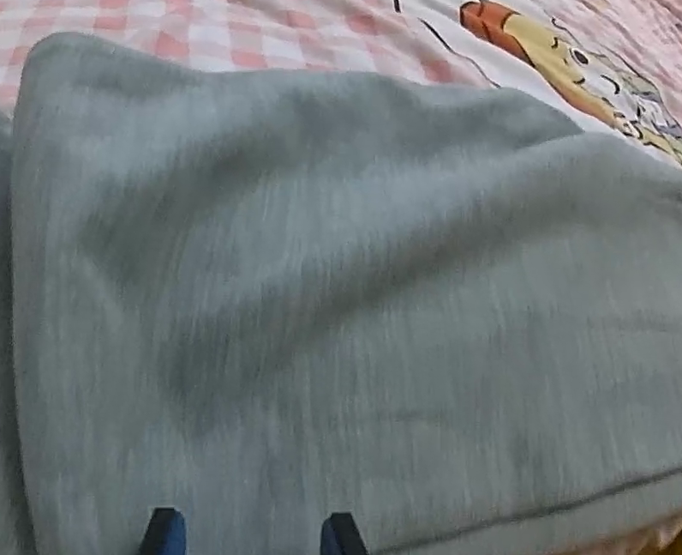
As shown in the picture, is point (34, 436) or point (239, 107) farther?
point (239, 107)

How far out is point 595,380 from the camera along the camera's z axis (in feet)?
0.65

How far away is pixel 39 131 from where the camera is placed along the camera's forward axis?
0.12 m

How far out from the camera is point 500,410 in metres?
0.17

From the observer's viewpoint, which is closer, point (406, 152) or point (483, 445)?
point (483, 445)

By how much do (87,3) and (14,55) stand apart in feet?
0.23

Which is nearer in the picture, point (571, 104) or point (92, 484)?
point (92, 484)

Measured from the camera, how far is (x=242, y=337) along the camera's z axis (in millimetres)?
151

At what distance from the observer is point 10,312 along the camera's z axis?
0.12 metres

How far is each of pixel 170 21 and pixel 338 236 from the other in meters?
0.16

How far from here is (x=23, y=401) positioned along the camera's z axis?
103 mm

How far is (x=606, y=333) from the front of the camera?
0.21 meters

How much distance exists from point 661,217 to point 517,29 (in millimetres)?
239

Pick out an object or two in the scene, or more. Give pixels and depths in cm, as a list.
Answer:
- grey-green pants (271,286): 16.2 cm

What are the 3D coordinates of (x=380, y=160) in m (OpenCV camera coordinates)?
(0.016, -0.046, 0.203)

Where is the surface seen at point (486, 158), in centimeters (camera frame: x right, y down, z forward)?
(6.4, -5.4, 22.3)

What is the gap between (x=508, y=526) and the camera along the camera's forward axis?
0.526 feet
